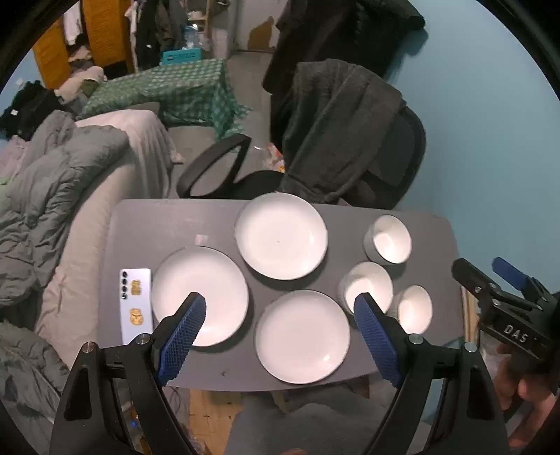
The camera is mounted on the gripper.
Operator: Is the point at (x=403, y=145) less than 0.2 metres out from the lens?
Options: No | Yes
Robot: No
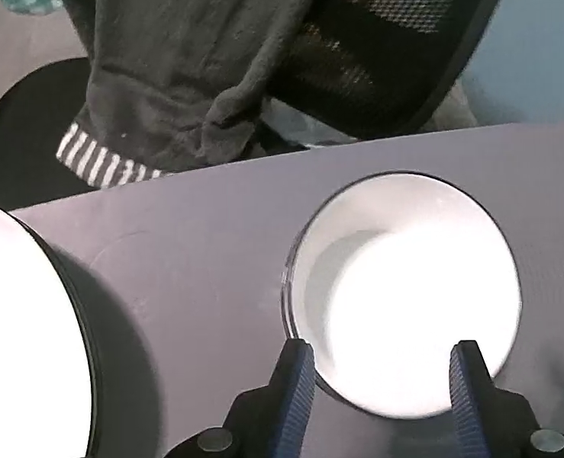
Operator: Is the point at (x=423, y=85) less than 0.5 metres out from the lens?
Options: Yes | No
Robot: Yes
